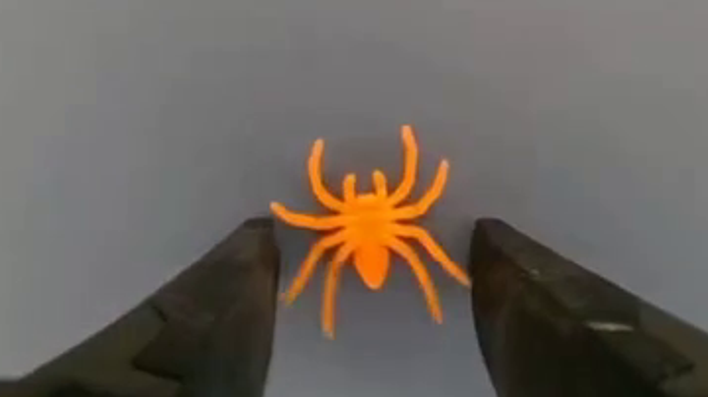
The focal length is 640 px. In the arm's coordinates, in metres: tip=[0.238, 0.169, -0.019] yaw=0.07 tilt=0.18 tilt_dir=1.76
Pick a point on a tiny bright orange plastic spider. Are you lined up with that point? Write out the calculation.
Tiny bright orange plastic spider: at (368, 226)
Going straight down, the gripper lands at: (376, 250)
Offset right in the image ≈ -0.002 m
Offset up in the image ≈ 0.006 m
Image right, in the arm's axes = (cos(yaw), sin(yaw)) = (cos(0.07), sin(0.07)) = (0.998, 0.070)
Image up, in the arm's axes = (-sin(yaw), cos(yaw)) = (-0.070, 0.998)
Move = offset right × image right + offset up × image up = -0.002 × (0.998, 0.070) + 0.006 × (-0.070, 0.998) = (-0.002, 0.006) m
Goal = tip + move = (0.238, 0.169) + (-0.002, 0.006) = (0.236, 0.175) m
Length of the move = √((-0.002)² + 0.006²) = 0.006 m
Lined up (within 0.02 m)? 0.006 < 0.02, so yes
